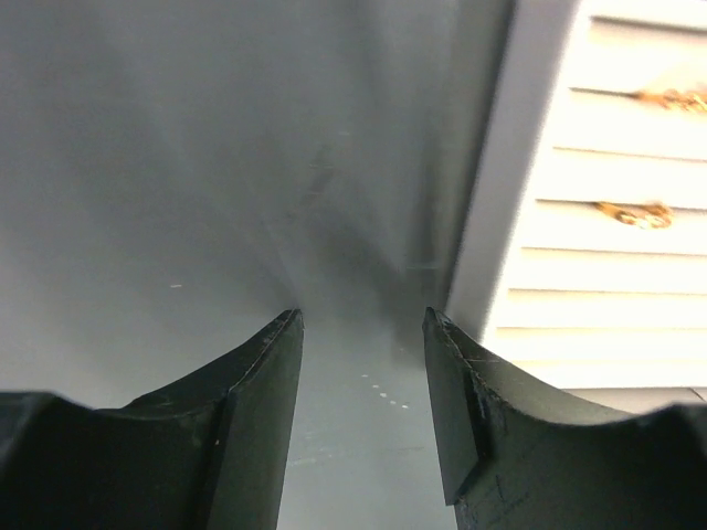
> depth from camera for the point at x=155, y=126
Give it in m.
About 0.117 metres from the camera.
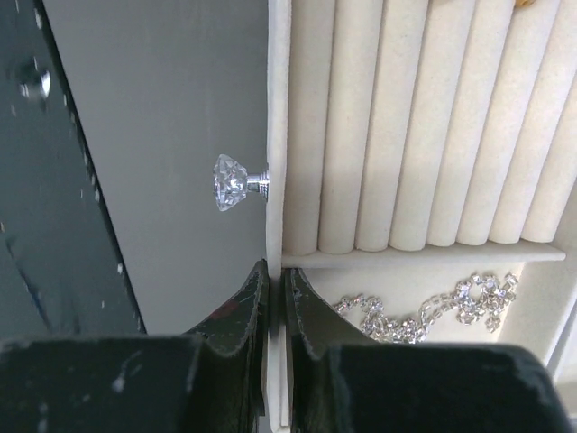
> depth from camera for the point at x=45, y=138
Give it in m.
About 0.196 metres from the camera.
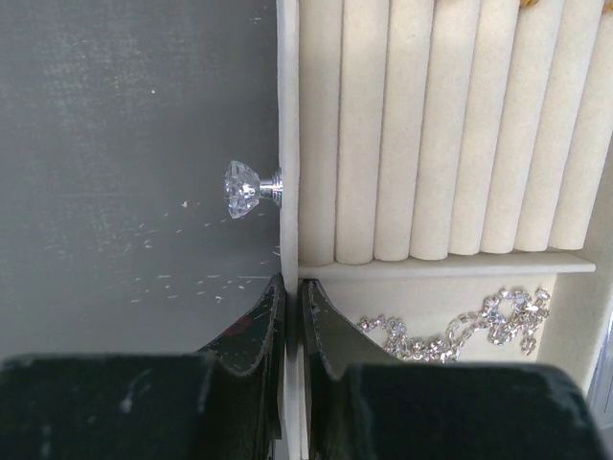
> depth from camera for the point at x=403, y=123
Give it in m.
About 0.174 metres from the camera.
